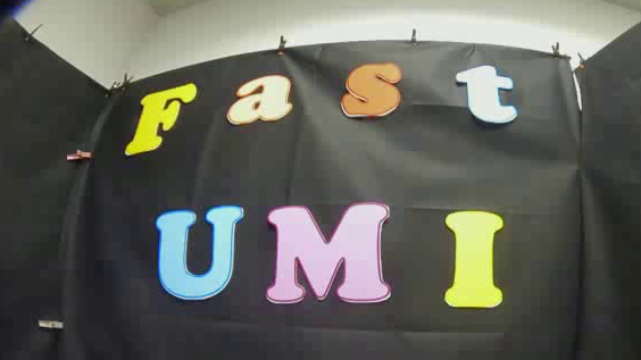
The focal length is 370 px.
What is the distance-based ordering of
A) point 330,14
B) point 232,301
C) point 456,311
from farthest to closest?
1. point 330,14
2. point 232,301
3. point 456,311

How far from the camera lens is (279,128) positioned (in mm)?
1260

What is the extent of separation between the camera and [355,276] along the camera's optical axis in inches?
39.52

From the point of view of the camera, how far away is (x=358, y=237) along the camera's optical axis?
3.429 feet

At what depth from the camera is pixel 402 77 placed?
4.082 ft

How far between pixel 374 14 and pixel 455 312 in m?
1.377

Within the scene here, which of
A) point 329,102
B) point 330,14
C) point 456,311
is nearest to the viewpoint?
point 456,311

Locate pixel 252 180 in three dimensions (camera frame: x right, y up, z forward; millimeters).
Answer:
(-225, 10, 1203)

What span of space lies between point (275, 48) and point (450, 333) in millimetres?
1383

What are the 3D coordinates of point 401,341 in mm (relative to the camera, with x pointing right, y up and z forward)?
(210, -510, 903)

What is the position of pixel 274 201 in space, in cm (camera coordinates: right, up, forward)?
(-14.5, -7.1, 115.5)

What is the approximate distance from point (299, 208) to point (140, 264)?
2.116ft

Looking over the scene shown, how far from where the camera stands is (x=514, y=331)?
0.835m

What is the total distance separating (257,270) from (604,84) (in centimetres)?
131.3

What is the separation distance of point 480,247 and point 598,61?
2.933 ft

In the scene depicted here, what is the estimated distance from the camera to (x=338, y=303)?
0.986 meters

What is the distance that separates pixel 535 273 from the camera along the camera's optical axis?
0.881 meters

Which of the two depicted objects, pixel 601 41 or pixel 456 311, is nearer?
pixel 456 311

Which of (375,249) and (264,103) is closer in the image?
(375,249)

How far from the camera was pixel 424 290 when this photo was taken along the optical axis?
0.942m

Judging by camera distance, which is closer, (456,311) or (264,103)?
(456,311)

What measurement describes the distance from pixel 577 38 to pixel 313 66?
1094 millimetres

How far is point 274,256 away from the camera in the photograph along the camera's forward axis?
108.4 centimetres
